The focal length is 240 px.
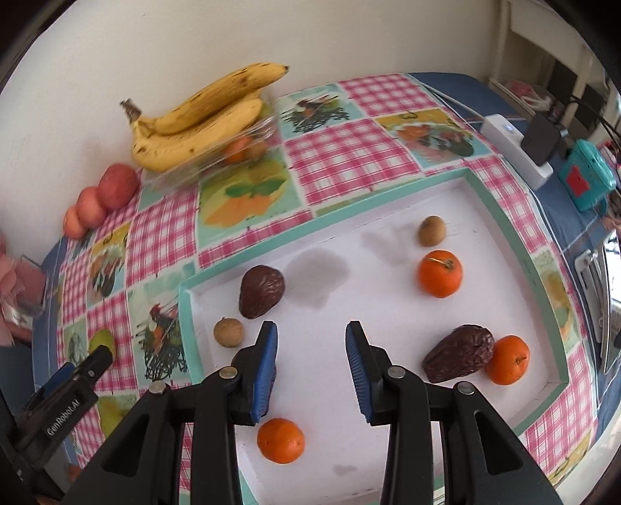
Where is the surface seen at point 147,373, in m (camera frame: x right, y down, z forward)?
(-0.175, 0.115, 0.195)

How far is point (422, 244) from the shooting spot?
0.187 m

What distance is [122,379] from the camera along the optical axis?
0.197 m

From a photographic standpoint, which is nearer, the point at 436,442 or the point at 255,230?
the point at 436,442

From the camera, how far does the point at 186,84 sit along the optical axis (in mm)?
248

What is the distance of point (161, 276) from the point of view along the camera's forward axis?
22.8 cm

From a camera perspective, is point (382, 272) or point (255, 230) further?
point (255, 230)

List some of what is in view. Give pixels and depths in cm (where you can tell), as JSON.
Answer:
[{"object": "teal box", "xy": [586, 175]}, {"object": "white power strip", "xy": [516, 148]}, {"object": "white tray", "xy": [324, 221], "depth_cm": 18.6}]

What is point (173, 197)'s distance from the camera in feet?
0.913

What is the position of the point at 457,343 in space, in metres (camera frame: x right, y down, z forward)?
(0.100, 0.052, 0.133)

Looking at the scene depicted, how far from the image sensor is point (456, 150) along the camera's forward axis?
0.694 ft

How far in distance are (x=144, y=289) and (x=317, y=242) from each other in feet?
0.668

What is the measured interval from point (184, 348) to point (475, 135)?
40.1 cm

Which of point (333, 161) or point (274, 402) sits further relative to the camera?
point (333, 161)

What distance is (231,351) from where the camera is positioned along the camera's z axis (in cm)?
18.6

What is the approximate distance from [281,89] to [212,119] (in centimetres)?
16.1

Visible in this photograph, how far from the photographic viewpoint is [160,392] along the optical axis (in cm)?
6.1

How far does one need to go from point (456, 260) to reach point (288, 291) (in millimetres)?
134
